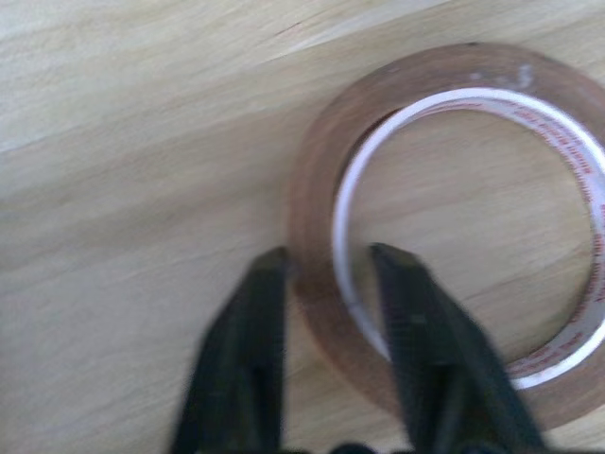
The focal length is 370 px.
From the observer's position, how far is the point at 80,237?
0.368 feet

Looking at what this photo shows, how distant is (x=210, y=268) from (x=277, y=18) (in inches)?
3.18

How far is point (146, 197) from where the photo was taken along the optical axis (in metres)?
0.113

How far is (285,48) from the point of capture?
11.6 cm

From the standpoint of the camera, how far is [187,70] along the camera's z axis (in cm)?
11.5

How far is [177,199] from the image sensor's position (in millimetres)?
113

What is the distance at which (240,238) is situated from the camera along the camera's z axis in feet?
0.369

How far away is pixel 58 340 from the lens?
0.361ft

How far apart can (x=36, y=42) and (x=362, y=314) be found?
13.0 centimetres

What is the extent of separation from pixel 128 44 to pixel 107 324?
8.7 centimetres

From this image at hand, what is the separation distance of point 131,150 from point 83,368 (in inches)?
2.64

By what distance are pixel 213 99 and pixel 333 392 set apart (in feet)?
0.307

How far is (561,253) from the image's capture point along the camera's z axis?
11.2 centimetres

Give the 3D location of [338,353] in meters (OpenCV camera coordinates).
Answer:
(0.011, 0.034, 0.099)

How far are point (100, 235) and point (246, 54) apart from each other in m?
0.072

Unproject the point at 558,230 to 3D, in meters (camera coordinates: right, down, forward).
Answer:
(0.080, 0.001, 0.113)

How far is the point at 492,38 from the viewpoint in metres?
0.116

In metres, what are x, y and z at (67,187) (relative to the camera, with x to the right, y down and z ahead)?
(-0.071, -0.012, 0.113)
